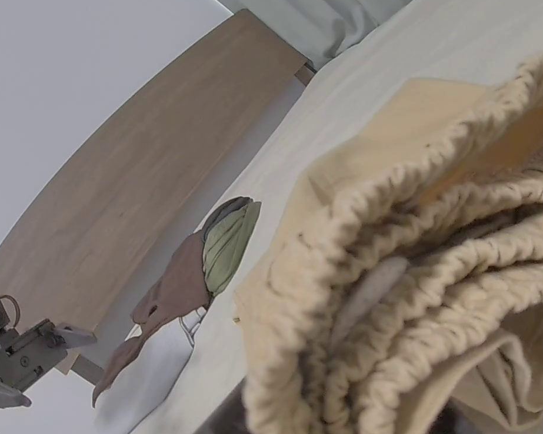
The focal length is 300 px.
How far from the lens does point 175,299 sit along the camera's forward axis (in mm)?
494

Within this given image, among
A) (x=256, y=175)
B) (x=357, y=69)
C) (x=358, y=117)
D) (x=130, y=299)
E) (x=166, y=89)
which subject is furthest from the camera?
(x=166, y=89)

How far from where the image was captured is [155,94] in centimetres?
104.2

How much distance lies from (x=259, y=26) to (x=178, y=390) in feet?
4.443

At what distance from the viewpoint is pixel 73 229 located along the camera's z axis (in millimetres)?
903

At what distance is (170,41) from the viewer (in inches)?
44.70

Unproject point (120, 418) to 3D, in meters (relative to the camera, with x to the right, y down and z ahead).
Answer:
(-0.239, 0.307, 0.415)

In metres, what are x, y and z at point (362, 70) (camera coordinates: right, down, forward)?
(0.197, -0.327, 0.609)

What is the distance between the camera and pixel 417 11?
1.963 ft

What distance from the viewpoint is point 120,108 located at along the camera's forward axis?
99.7 cm

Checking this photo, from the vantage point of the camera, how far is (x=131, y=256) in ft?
3.121

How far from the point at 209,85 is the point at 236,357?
1.056 metres

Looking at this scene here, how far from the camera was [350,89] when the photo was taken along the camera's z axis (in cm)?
58.0

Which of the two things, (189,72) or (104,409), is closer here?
(104,409)

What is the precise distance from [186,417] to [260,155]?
76.0 cm

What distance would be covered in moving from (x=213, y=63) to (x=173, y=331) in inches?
40.77

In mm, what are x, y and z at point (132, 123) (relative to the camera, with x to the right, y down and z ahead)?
(-492, -306, 1004)

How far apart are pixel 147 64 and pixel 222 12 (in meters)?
0.453

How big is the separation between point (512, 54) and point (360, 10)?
99.5cm

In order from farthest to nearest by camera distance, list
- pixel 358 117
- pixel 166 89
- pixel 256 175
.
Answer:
1. pixel 166 89
2. pixel 256 175
3. pixel 358 117

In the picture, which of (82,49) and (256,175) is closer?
(256,175)

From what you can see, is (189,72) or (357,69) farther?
(189,72)

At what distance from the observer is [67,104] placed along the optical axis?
981 millimetres
